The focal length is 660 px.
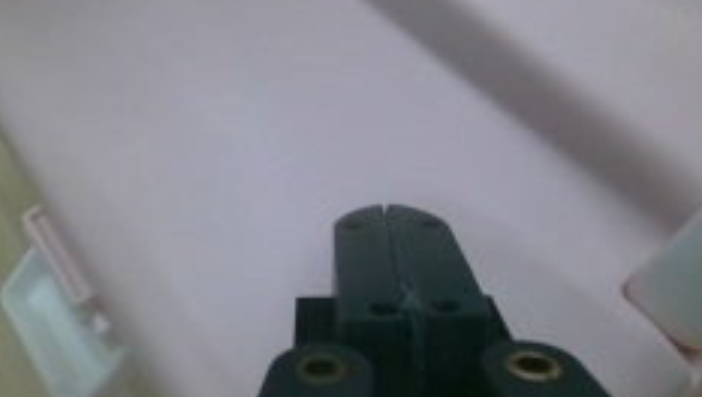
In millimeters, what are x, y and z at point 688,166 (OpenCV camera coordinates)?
(55, -5, 108)

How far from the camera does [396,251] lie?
9.2 centimetres

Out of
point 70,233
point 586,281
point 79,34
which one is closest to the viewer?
point 586,281

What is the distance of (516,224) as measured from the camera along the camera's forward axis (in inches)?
4.11

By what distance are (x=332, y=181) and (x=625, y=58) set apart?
61 millimetres

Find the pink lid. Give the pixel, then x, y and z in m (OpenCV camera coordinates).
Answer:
(263, 121), at (-0.017, -0.015, 0.129)

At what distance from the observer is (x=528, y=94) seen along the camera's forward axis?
0.125m

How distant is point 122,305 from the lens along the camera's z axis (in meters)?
0.104

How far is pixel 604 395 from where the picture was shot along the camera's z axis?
6.5cm

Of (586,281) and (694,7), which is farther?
(694,7)

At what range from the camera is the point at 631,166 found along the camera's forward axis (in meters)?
0.109

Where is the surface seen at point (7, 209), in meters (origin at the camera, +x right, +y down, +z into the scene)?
(-0.169, 0.005, 0.315)

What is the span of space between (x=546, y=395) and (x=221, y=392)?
49 millimetres

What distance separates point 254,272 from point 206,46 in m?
0.063

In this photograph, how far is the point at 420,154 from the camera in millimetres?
119

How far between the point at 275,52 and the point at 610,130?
0.228 feet

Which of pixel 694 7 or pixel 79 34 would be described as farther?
pixel 79 34

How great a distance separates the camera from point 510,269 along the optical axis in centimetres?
9.9
